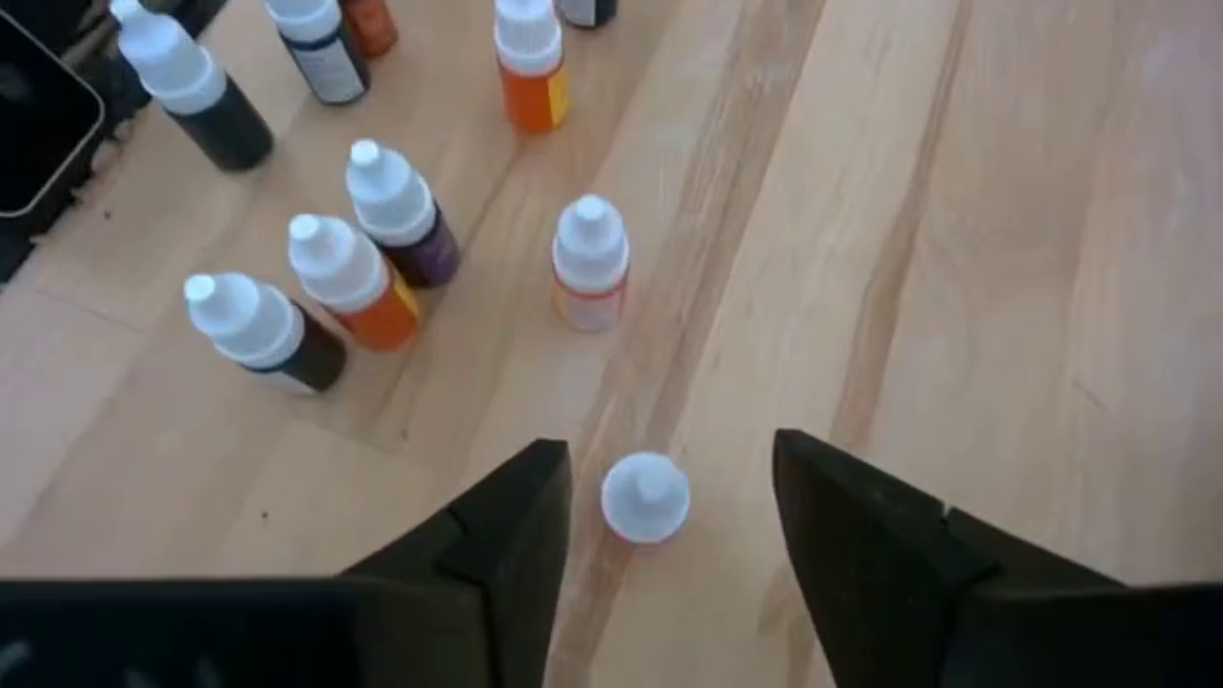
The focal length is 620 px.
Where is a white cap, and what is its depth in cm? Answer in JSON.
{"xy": [646, 497], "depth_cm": 13.0}
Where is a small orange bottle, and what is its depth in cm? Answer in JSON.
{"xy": [532, 77], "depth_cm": 16.5}
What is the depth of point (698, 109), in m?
0.192
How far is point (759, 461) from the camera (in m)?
0.157
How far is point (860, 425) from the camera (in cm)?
16.1
